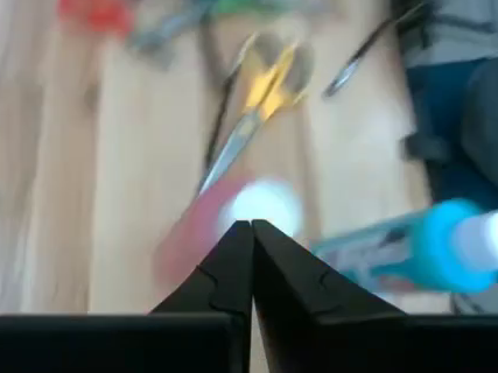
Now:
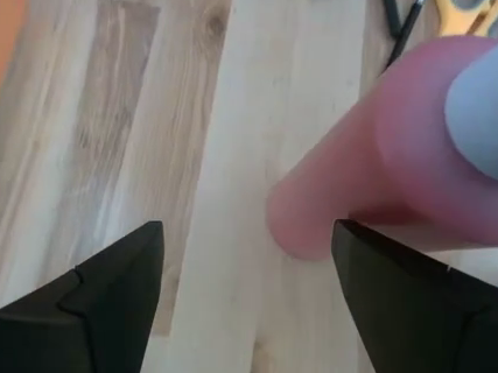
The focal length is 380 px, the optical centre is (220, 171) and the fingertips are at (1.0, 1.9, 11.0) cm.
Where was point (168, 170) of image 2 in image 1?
[69, 219]
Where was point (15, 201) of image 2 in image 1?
out of view
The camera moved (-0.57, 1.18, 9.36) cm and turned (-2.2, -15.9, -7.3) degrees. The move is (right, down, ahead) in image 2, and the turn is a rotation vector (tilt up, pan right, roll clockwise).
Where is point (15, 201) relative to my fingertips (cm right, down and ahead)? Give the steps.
In image 1: out of view, so can't triangulate
Depth by eye ~ 20.9 cm
Right of the camera = (x - centre x) * depth / focal length = (15 - 220) * 20.9 / 380 = -11.3 cm
Down from the camera = (y - centre y) * depth / focal length = (201 - 171) * 20.9 / 380 = 1.6 cm
From the fingertips = (right, down, depth) - fingertips = (-11.3, 1.6, 20.9) - (1.0, 1.9, 11.0) = (-12.3, -0.3, 9.9) cm
Would closing now pinch that exact spot? no
